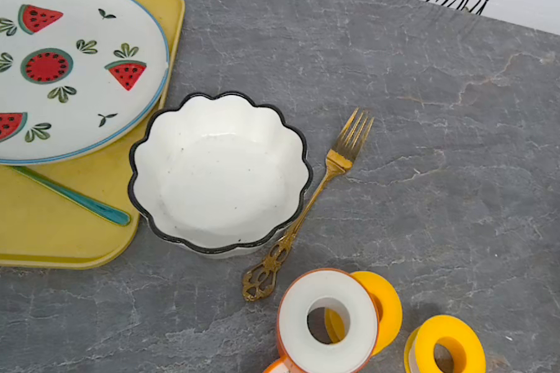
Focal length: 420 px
Before the grasp: does the scalloped bowl fit within a 6.1 centimetres grip aperture? Reply YES or NO.
NO.

How far are the gold fork at (259,277) and the scalloped bowl at (222,170) from each other (cm)? Round it.
10

How far does the scalloped bowl lie from the point of view of this shot (cm)? Round it.
37

